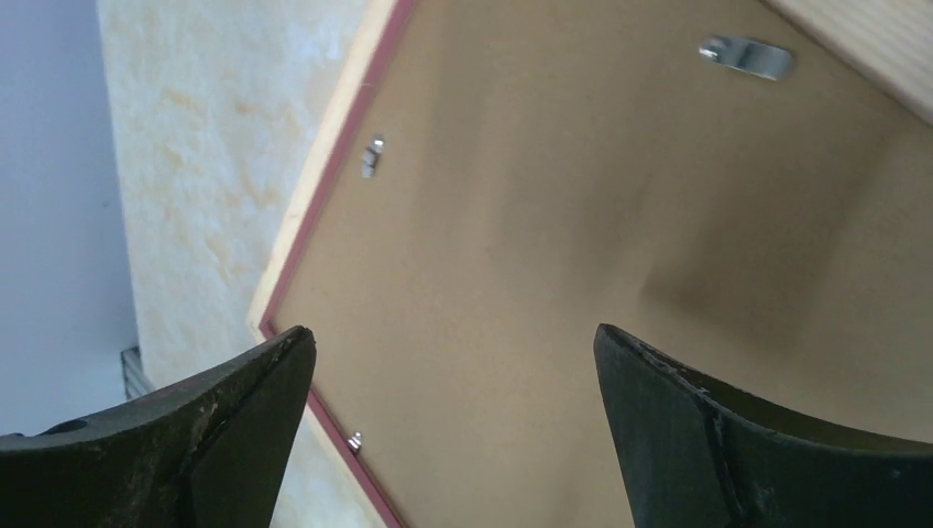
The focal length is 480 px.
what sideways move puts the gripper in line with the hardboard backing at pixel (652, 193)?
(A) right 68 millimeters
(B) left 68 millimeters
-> (A) right 68 millimeters
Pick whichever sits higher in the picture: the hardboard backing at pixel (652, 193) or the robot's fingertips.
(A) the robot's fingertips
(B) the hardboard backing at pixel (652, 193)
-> (B) the hardboard backing at pixel (652, 193)
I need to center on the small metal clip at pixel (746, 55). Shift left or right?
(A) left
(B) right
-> (B) right
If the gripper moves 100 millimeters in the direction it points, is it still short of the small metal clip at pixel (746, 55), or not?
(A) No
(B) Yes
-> (A) No
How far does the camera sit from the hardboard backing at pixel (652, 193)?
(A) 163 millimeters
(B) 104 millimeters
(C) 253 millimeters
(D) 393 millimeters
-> (A) 163 millimeters
